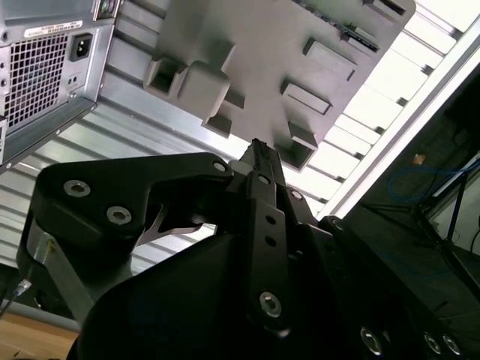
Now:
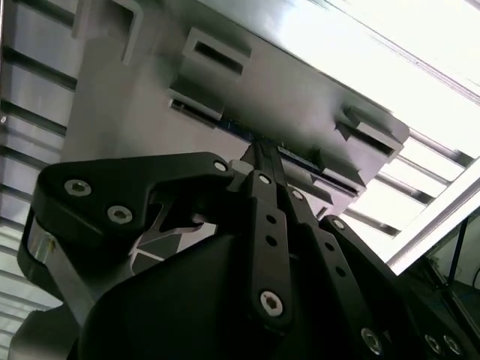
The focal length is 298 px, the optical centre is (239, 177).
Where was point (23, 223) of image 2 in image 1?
[117, 101]
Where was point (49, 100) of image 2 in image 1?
out of view
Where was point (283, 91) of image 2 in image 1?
out of view
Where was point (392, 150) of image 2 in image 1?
[404, 11]
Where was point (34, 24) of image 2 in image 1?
out of view
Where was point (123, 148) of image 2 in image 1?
[207, 25]
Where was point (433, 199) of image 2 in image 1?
[433, 70]
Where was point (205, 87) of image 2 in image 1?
out of view
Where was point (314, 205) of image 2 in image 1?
[346, 69]
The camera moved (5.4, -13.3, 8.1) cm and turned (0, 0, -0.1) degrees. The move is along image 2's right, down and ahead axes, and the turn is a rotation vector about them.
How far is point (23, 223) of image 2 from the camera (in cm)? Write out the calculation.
Same point in image 1: (117, 101)
Lens distortion: small
With the camera's turn undone = (117, 101) rotated by (0, 0, 0.1) degrees = (117, 101)
Disparity in y = 101 − 223 = -122 px
Pixels from centre = 101 − 177 = -76 px
Depth = (focal length × move down − pixels from centre × move ahead) ÷ disparity = (298 × (-13.3) − (-76) × 8.1) ÷ (-122) = (-3963.4 − (-615.6)) ÷ (-122) = -3347.8 ÷ (-122) = 27.4 cm
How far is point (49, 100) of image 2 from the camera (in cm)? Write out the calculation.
Same point in image 1: out of view, so can't triangulate
Estimated depth ≈ 21.0 cm
